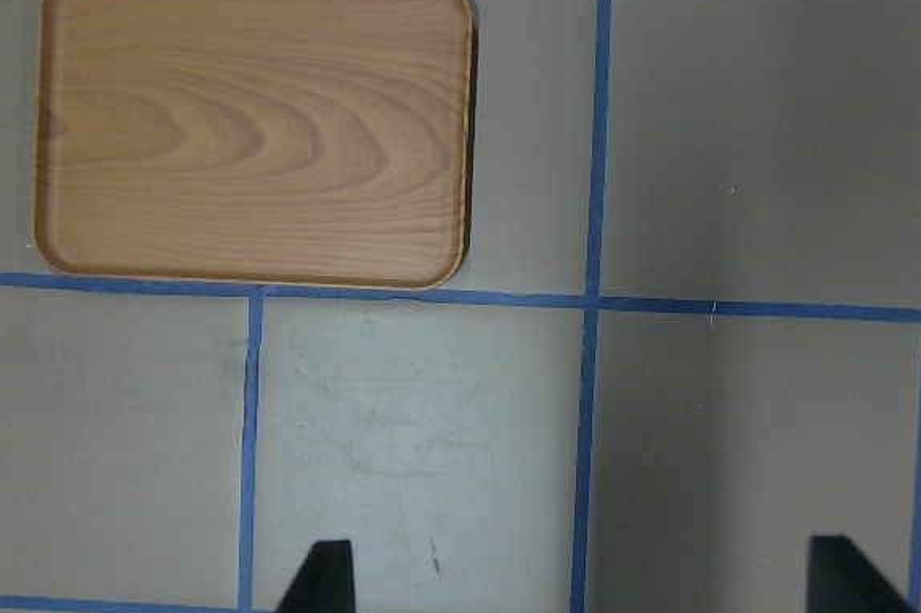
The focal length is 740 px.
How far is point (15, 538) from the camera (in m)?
0.542
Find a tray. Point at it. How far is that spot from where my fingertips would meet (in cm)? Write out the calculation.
Where the fingertips would meet: pixel (575, 554), depth ≈ 16.0 cm
Tray: pixel (254, 125), depth ≈ 53.1 cm
Ahead = object depth - fingertip depth = 53.1 - 16.0 = 37.1 cm
Right of the fingertips ≈ -20.2 cm
Down from the fingertips ≈ -17.2 cm
Distance = sqrt(ahead^2 + right^2 + down^2) = sqrt(37.1^2 + (-20.2)^2 + (-17.2)^2) = 45.6 cm
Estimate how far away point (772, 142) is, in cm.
52.6
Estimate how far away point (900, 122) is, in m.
0.524
